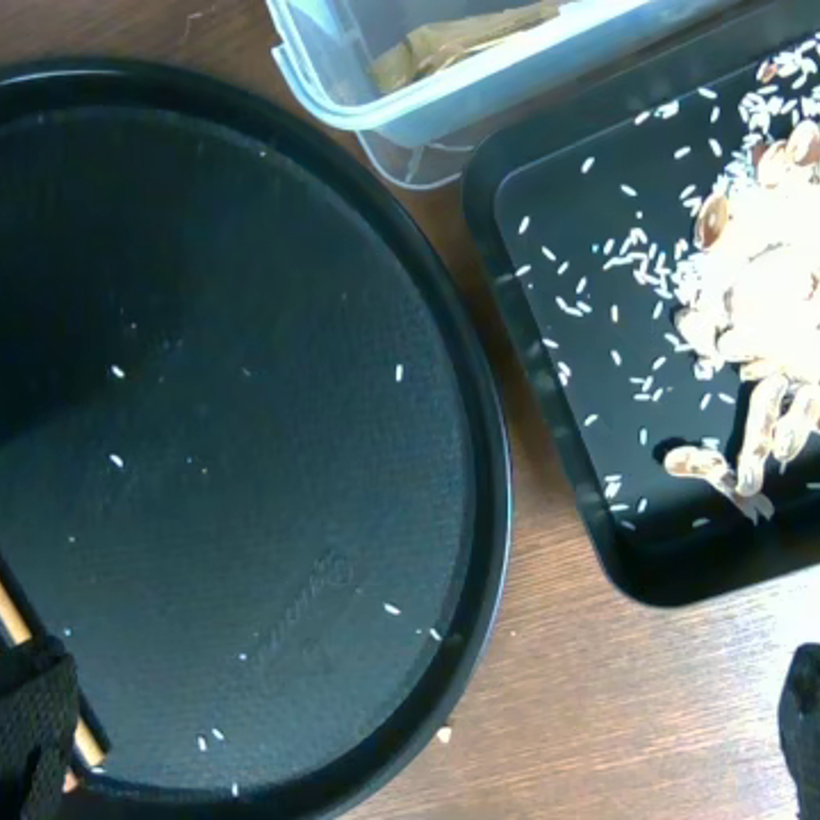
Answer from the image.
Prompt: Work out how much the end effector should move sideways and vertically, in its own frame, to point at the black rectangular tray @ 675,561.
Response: 10.2 centimeters right / 11.1 centimeters down

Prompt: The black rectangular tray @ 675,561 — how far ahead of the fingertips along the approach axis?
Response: 17.7 centimeters

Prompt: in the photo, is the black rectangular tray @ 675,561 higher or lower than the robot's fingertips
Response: higher

